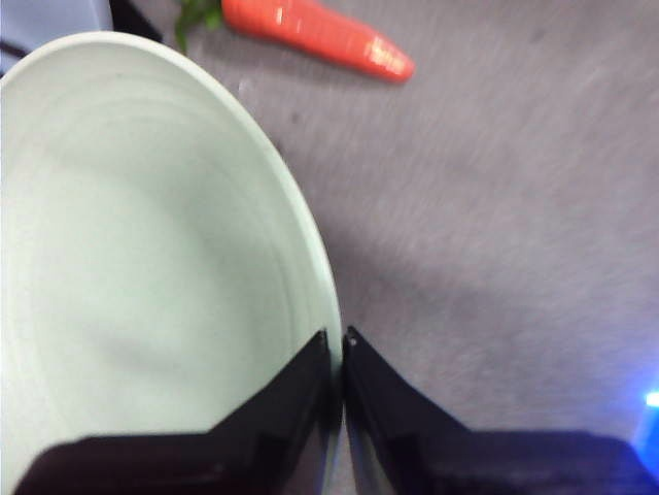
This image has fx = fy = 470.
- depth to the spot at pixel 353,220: 0.30 m
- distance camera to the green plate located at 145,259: 0.18 m
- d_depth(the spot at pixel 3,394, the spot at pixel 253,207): 0.05 m
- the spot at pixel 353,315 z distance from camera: 0.29 m
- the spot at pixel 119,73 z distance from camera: 0.15 m
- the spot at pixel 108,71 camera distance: 0.15 m
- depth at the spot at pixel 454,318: 0.27 m
